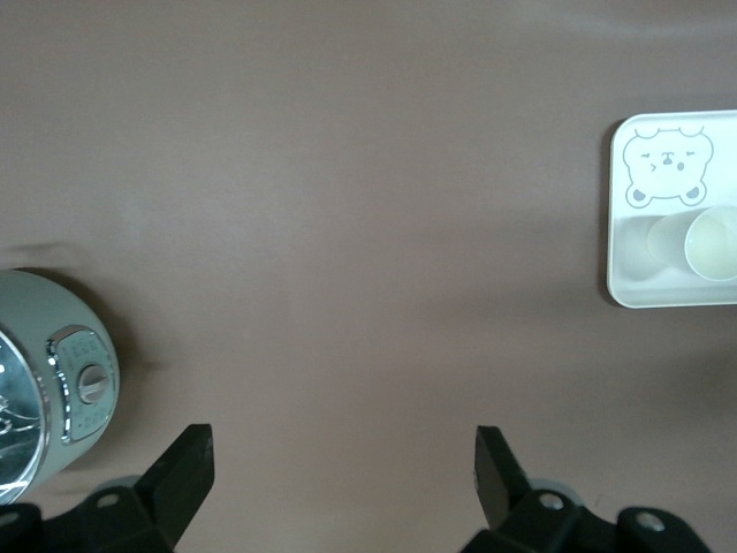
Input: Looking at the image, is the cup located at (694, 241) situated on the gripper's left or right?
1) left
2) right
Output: 2
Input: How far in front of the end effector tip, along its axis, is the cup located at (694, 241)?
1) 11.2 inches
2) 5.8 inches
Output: 1
